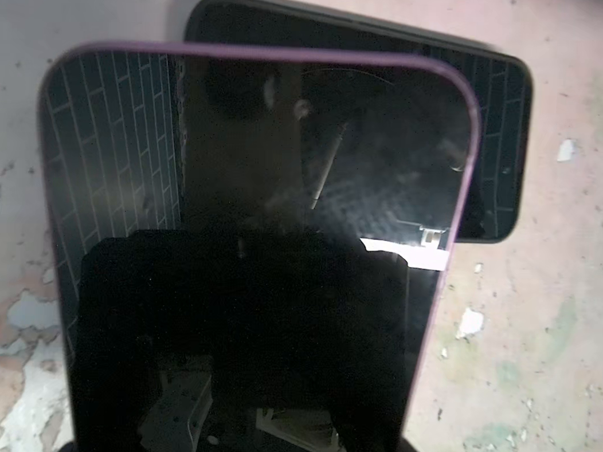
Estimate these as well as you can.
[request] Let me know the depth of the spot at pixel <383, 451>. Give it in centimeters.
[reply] That's 8.2 cm.
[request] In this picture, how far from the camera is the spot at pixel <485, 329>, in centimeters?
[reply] About 20.9 cm.
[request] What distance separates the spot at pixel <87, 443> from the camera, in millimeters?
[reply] Roughly 74 mm from the viewpoint.
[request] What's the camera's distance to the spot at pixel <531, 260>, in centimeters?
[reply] Around 21.9 cm.
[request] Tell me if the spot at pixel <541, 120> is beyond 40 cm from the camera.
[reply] Nope.
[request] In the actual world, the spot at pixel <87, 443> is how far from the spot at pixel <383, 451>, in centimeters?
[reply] Roughly 6.2 cm.
